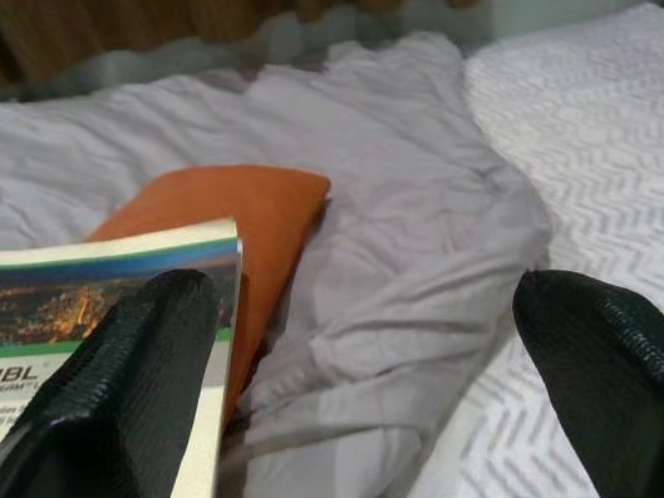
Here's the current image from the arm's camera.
(1) What's the depth to pixel (178, 78)?
Solution: Pixel (178, 78) lies at roughly 1039 millimetres from the camera.
(2) Find the depth of pixel (13, 39).
Solution: Pixel (13, 39) has a depth from the camera of 941 millimetres.
(3) Pixel (359, 457) vs pixel (527, 238): is the first one nearer the camera? (Y/N)
Solution: Y
(4) As seen in the photo, which lies farther from the camera: pixel (424, 276) or pixel (163, 328)?
Solution: Seen from the camera, of pixel (424, 276) and pixel (163, 328) the further one is pixel (424, 276).
(5) Can you tell how far pixel (508, 77) is from the camera?
Solution: The z-distance from the camera to pixel (508, 77) is 860 millimetres.
(6) What's the distance between pixel (527, 238) and pixel (163, 328)?
Solution: Going straight from pixel (527, 238) to pixel (163, 328) covers 406 millimetres.
